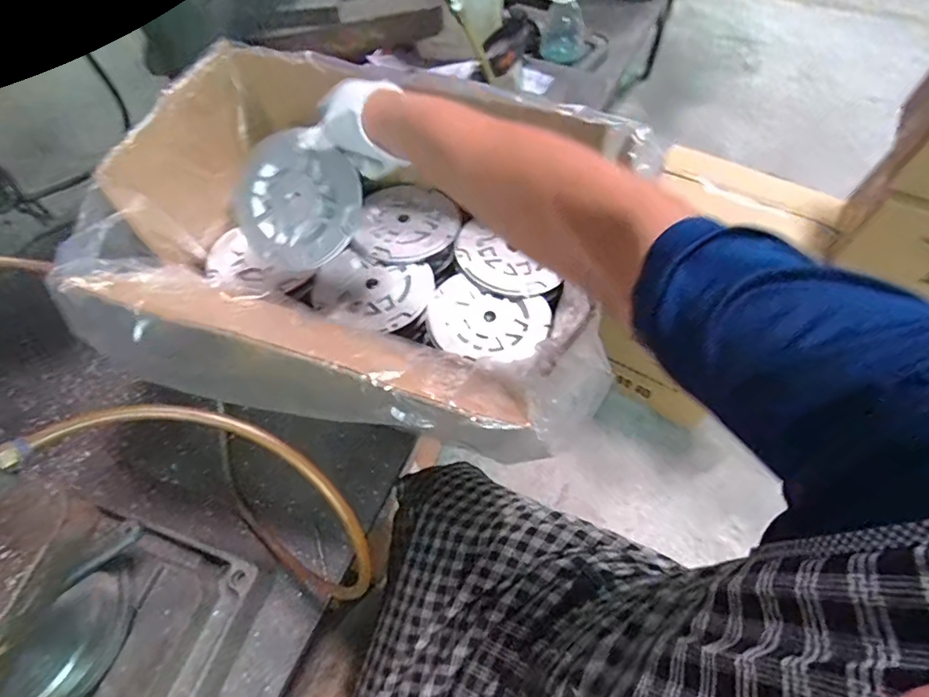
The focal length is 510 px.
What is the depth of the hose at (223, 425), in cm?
50.0
